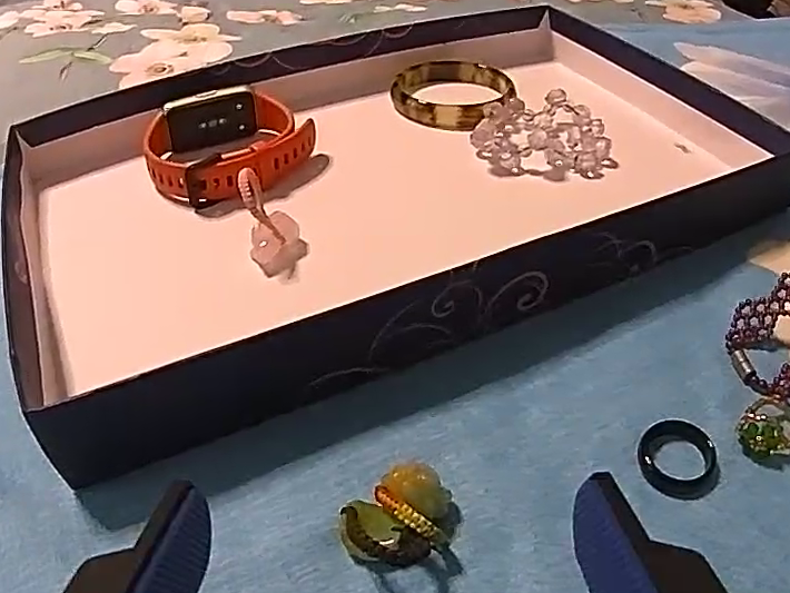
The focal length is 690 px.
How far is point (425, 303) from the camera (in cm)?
18.5
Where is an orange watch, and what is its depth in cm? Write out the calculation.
Position in the image: (237, 114)
Endpoints: (146, 165), (312, 122)
Size in pixels = sqrt((312 - 146)**2 + (165 - 122)**2) = 171 px
Physical size ~ 7.0 cm
Distance from the camera = focal length * physical size / size in pixels = 690 * 7.0 / 171 = 28.2 cm
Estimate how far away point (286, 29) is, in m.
0.608
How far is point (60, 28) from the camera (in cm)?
57.9
